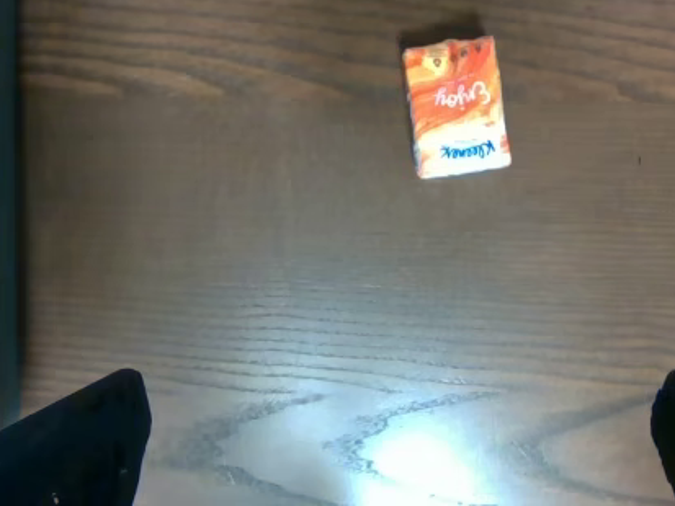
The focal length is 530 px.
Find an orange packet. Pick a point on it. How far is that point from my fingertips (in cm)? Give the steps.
Where the fingertips would meet: at (394, 400), depth ~ 9.5 cm
Orange packet: at (451, 66), depth ~ 29.5 cm
Forward = object depth - fingertip depth = 29.5 - 9.5 = 20.0 cm
Right of the fingertips ~ 3.0 cm
Down from the fingertips ~ -11.5 cm
Distance = sqrt(forward**2 + right**2 + down**2) = sqrt(20.0**2 + 3.0**2 + (-11.5)**2) = 23.3 cm
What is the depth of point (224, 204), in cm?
31.9
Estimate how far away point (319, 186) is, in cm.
32.2
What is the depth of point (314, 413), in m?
0.325
